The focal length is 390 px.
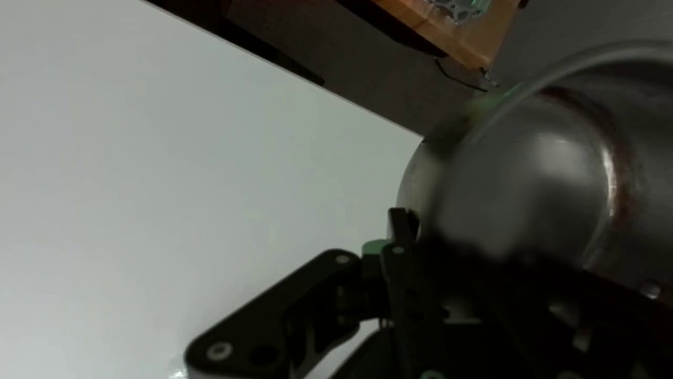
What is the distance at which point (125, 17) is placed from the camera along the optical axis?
0.28 m

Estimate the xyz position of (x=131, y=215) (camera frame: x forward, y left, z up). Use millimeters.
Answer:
(289, 155, -18)

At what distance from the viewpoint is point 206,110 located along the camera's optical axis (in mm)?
299

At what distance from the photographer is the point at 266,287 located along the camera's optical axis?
33.0 centimetres

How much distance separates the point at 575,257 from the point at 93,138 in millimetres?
322

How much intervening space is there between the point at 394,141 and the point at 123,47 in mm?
225

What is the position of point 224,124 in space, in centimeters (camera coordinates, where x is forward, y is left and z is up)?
(30.4, 9.0, 5.3)

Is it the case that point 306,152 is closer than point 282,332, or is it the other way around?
point 282,332

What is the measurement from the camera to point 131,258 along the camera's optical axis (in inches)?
11.52

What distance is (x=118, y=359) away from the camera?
0.30 meters

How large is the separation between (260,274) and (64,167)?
0.16 metres

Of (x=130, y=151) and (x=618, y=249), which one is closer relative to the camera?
(x=618, y=249)

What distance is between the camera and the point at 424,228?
141 mm

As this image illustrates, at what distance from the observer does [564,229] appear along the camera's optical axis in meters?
0.21

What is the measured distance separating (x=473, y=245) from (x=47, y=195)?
28.5cm

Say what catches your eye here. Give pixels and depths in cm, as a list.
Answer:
- pot [526, 174]: 20.1 cm

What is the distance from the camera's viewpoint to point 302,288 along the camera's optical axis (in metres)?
0.11

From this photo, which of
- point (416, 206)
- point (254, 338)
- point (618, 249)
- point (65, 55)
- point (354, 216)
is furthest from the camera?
point (354, 216)
